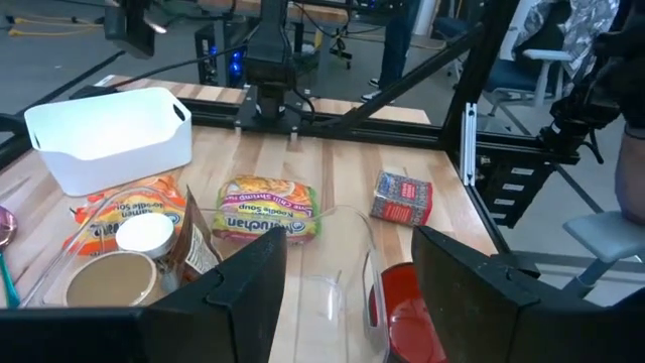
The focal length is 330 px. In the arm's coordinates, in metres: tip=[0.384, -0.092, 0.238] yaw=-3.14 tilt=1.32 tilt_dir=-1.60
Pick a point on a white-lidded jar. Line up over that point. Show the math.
White-lidded jar: at (146, 232)
Where the gripper would land: below the picture
Error right in the picture ≈ -0.148 m
Error up in the picture ≈ 0.122 m
Picture right, in the arm's axes = (cos(yaw), sin(yaw)) = (cos(-3.14), sin(-3.14)) = (-1.000, -0.002)
Picture up, in the arm's axes = (-sin(yaw), cos(yaw)) = (0.002, -1.000)
Move = error right × picture right + error up × picture up = -0.148 × (-1.000, -0.002) + 0.122 × (0.002, -1.000) = (0.148, -0.122) m
New position = tip + move = (0.384, -0.092) + (0.148, -0.122) = (0.532, -0.214) m
Distance to move = √(0.148² + (-0.122)²) = 0.192 m
Lined up before the move (within 0.02 m)? 0.192 ≥ 0.02, so no
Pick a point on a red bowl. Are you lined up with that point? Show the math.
Red bowl: at (415, 346)
Where the gripper would land: below the picture
Error right in the picture ≈ 0.100 m
Error up in the picture ≈ 0.088 m
Picture right, in the arm's axes = (cos(yaw), sin(yaw)) = (cos(-3.14), sin(-3.14)) = (-1.000, -0.002)
Picture up, in the arm's axes = (-sin(yaw), cos(yaw)) = (0.002, -1.000)
Move = error right × picture right + error up × picture up = 0.100 × (-1.000, -0.002) + 0.088 × (0.002, -1.000) = (-0.100, -0.088) m
New position = tip + move = (0.384, -0.092) + (-0.100, -0.088) = (0.284, -0.180) m
Distance to move = √((-0.100)² + (-0.088)²) = 0.133 m
Lined up (within 0.02 m)? 0.133 ≥ 0.02, so no
